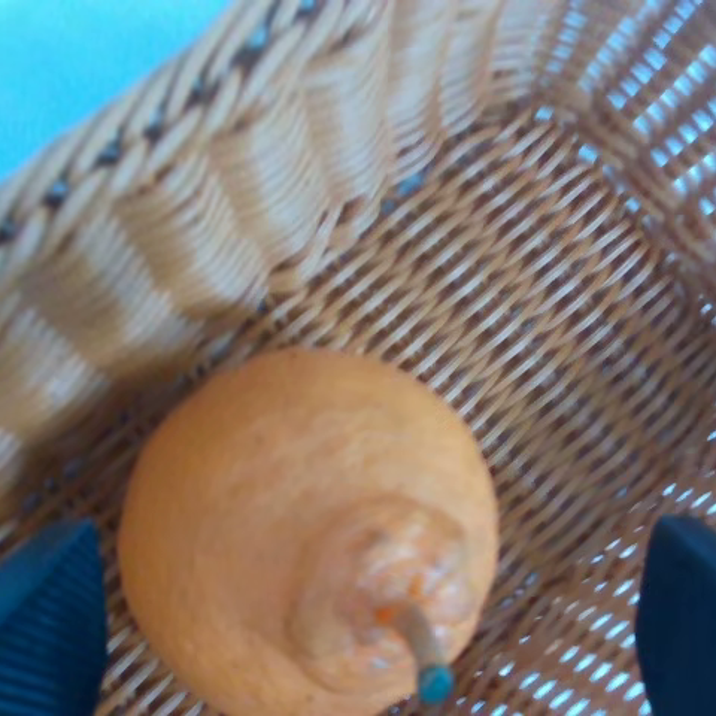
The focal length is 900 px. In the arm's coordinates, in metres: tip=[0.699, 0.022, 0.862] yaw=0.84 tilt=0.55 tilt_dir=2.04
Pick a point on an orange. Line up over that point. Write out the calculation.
Orange: pixel (308, 525)
Where the gripper would land: (327, 558)
Gap right in the picture ~ -0.003 m
Gap up in the picture ~ 0.006 m
Picture right, in the arm's axes = (cos(yaw), sin(yaw)) = (cos(0.84), sin(0.84)) = (0.667, 0.745)
Picture up, in the arm's axes = (-sin(yaw), cos(yaw)) = (-0.745, 0.667)
Move = gap right * picture right + gap up * picture up = -0.003 * (0.667, 0.745) + 0.006 * (-0.745, 0.667) = (-0.006, 0.002) m
Goal = tip + move = (0.699, 0.022) + (-0.006, 0.002) = (0.693, 0.024) m
Length of the move = sqrt((-0.006)**2 + 0.002**2) = 0.006 m
Lined up before the move (within 0.02 m)? 0.006 < 0.02, so yes
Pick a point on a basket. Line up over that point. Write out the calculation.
Basket: pixel (312, 166)
Where the gripper would land: (327, 558)
Gap right in the picture ~ 0.004 m
Gap up in the picture ~ 0.080 m
Picture right, in the arm's axes = (cos(yaw), sin(yaw)) = (cos(0.84), sin(0.84)) = (0.667, 0.745)
Picture up, in the arm's axes = (-sin(yaw), cos(yaw)) = (-0.745, 0.667)
Move = gap right * picture right + gap up * picture up = 0.004 * (0.667, 0.745) + 0.080 * (-0.745, 0.667) = (-0.057, 0.056) m
Goal = tip + move = (0.699, 0.022) + (-0.057, 0.056) = (0.642, 0.078) m
Length of the move = sqrt((-0.057)**2 + 0.056**2) = 0.080 m
Lined up before the move (within 0.02 m)? 0.080 >= 0.02, so no
